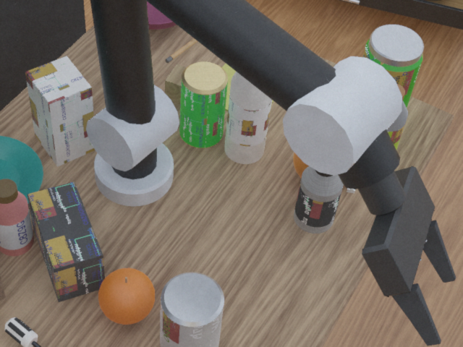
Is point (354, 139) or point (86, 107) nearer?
point (354, 139)

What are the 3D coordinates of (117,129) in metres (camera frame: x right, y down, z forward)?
(-0.146, -0.056, 1.111)

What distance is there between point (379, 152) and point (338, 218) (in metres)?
0.371

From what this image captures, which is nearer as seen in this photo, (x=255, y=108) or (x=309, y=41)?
(x=255, y=108)

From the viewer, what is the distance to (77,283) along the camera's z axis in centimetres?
109.6

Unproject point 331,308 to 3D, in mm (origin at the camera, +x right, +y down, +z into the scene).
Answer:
(132, 177, 1138)

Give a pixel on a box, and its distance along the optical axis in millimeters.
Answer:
(66, 241), 1082 millimeters

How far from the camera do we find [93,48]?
1.421 metres

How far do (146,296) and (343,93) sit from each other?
1.258ft

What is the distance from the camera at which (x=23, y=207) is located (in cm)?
110.1

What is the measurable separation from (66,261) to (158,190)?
19.6 centimetres

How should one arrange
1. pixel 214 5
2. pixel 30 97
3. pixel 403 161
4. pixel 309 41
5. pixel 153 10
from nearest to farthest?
pixel 214 5, pixel 30 97, pixel 403 161, pixel 153 10, pixel 309 41

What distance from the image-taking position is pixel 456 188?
2.431m

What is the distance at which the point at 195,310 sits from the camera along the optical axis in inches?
39.16

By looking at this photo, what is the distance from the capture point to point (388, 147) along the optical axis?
2.889 feet

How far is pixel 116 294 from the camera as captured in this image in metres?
1.057

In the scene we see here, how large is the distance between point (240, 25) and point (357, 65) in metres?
0.126

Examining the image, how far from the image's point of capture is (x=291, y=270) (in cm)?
117.1
